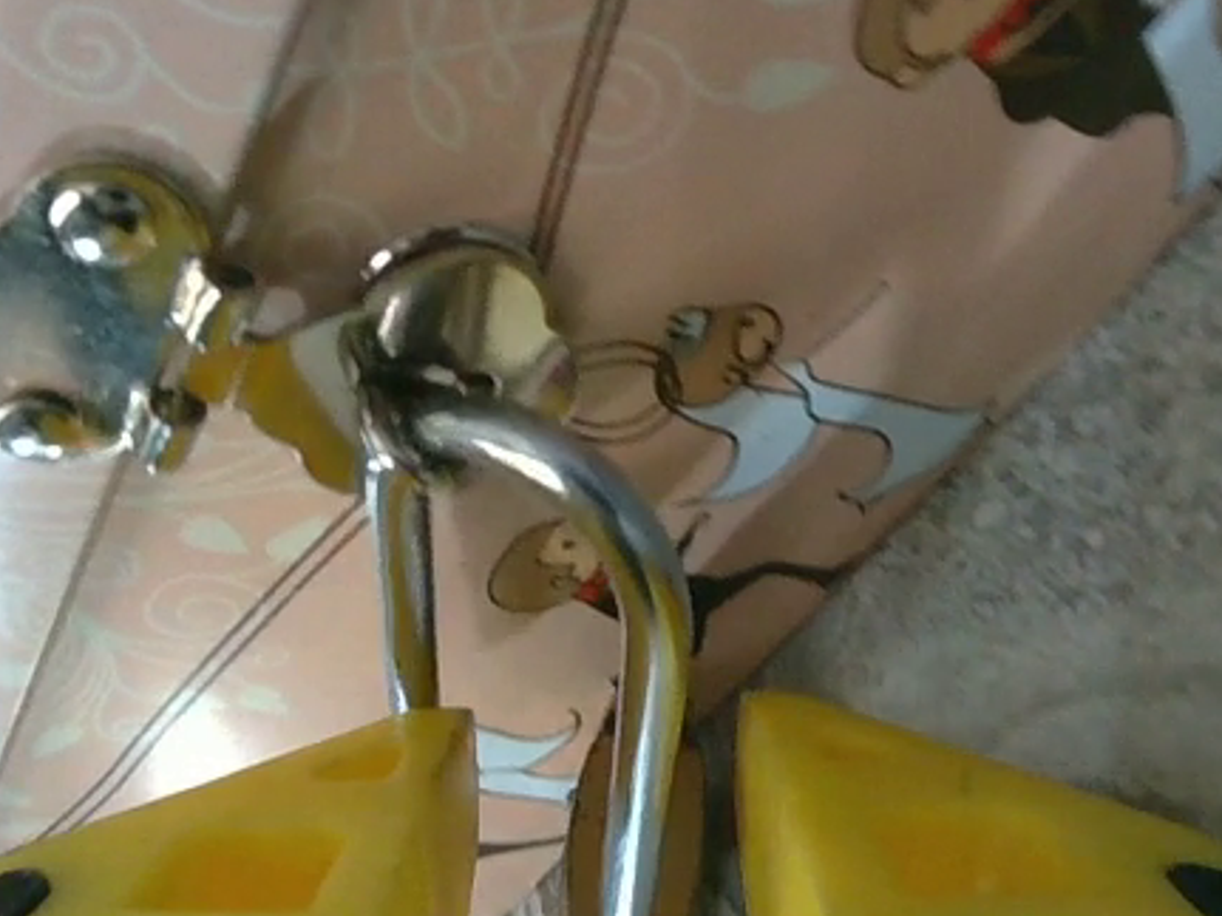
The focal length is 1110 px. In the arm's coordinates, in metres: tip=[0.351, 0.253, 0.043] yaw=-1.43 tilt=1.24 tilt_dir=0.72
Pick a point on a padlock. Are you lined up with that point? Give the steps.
Padlock: at (636, 903)
Going straight down, the gripper lands at: (618, 755)
Offset right in the picture: about -0.009 m
Offset up in the picture: about -0.011 m
Picture right, in the arm's axes = (cos(yaw), sin(yaw)) = (cos(-1.43), sin(-1.43)) = (0.140, -0.990)
Picture up, in the arm's axes = (-sin(yaw), cos(yaw)) = (0.990, 0.140)
Move = offset right * picture right + offset up * picture up = -0.009 * (0.140, -0.990) + (-0.011) * (0.990, 0.140) = (-0.012, 0.007) m
New position = tip + move = (0.351, 0.253) + (-0.012, 0.007) = (0.339, 0.260) m
Distance to move = sqrt((-0.012)^2 + 0.007^2) = 0.014 m
Lined up (within 0.02 m)? 0.014 < 0.02, so yes
